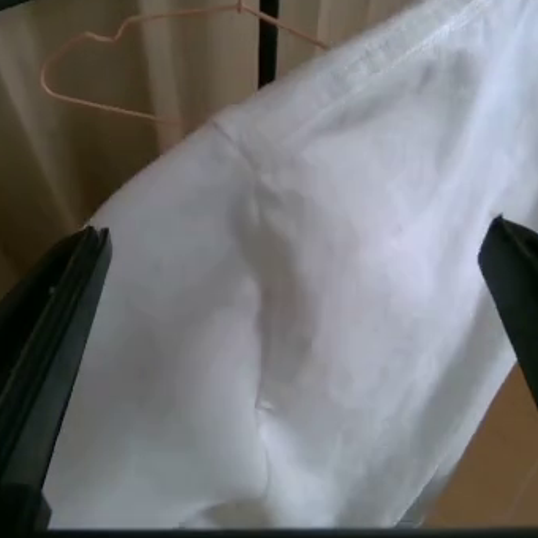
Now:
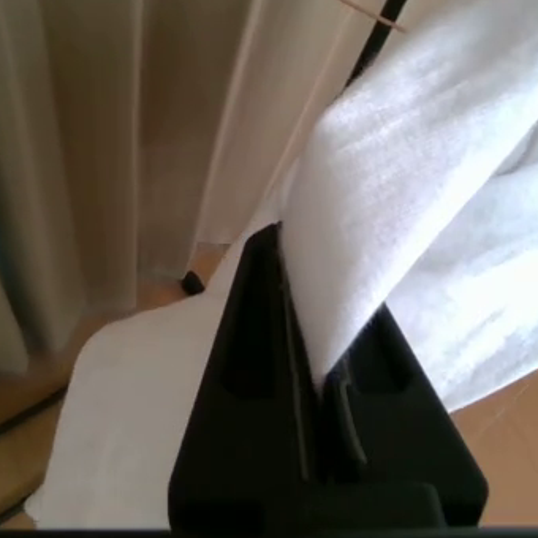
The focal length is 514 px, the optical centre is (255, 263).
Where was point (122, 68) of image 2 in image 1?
[61, 227]
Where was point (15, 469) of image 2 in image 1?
out of view
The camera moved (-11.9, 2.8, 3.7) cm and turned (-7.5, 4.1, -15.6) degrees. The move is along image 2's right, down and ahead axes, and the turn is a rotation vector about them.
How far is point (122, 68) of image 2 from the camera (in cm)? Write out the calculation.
Same point in image 1: (61, 227)
Lens distortion: small
Corrected for the turn = (61, 227) rotated by (7.5, -4.1, 15.6) degrees = (40, 98)
Disparity in x = 40 - 122 = -82 px
Pixels from centre = 40 - 255 = -215 px
Depth = (focal length * move right - pixels from centre * move ahead) / disparity = (514 * (-11.9) - (-215) * 3.7) / (-82) = (-6116.6 - (-795.5)) / (-82) = -5321.1 / (-82) = 64.9 cm
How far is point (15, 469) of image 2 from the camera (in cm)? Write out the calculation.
Same point in image 1: out of view, so can't triangulate
Depth by eye ≈ 110.3 cm
